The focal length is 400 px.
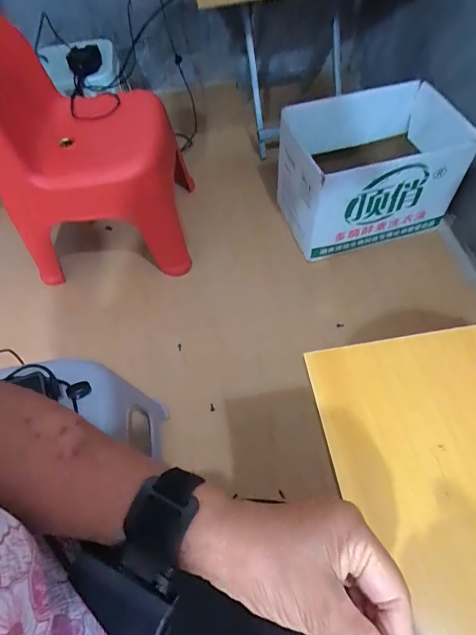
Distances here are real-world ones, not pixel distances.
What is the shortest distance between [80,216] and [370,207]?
0.687 metres

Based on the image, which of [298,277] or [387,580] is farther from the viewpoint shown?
[298,277]

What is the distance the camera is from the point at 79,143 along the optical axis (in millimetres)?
1007

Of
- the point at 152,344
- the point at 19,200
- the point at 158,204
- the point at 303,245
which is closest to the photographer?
the point at 19,200

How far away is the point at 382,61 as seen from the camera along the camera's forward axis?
148.8cm

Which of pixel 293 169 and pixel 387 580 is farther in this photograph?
pixel 293 169

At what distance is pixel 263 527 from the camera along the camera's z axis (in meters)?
0.224

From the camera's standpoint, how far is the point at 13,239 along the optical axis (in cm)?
123.5

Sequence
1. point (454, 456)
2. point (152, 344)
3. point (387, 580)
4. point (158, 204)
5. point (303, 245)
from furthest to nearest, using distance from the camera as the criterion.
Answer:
point (152, 344), point (303, 245), point (158, 204), point (454, 456), point (387, 580)

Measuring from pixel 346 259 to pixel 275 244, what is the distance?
8.36 inches

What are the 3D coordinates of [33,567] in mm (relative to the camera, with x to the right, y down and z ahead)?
(-102, 125, 200)

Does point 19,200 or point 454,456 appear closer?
point 454,456

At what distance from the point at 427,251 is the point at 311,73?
1.031 m

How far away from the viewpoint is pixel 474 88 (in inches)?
37.41

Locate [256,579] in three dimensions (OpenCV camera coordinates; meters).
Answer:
(0.010, 0.137, 0.209)

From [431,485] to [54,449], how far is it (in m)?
0.276

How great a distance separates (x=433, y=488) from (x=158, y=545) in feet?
0.701

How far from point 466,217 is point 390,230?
0.637 ft

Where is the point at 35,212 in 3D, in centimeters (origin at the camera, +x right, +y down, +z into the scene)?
(-44.8, -23.3, 88.2)

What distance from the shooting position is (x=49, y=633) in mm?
192

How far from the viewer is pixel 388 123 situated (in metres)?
1.074

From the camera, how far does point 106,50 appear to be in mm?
1343

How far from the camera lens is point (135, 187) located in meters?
0.899
